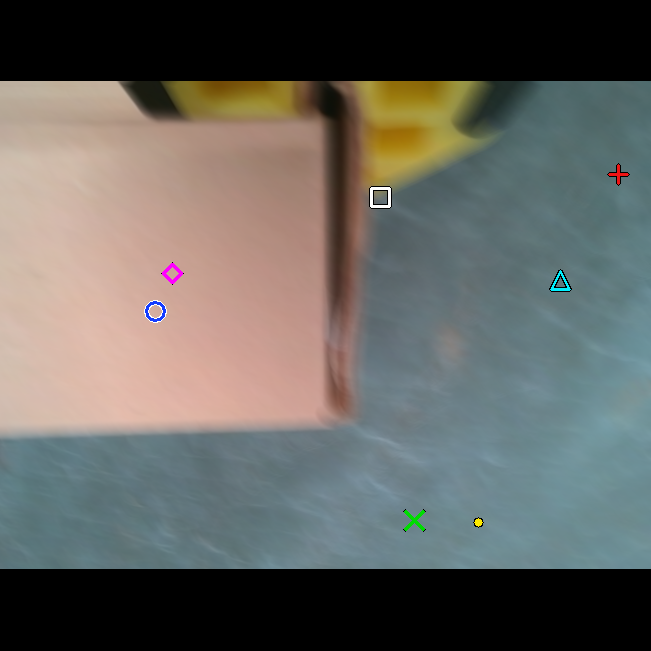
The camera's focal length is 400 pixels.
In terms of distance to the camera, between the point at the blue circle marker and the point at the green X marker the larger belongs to the point at the green X marker.
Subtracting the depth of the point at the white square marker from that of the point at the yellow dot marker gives 10.3 centimeters.
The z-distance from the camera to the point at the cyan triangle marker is 15.9 centimeters.
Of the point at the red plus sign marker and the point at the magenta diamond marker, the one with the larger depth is the point at the red plus sign marker.
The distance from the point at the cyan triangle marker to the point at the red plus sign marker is 4.2 centimeters.
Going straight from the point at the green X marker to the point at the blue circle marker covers 23.6 centimeters.
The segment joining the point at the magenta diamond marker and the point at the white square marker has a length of 10.4 centimeters.
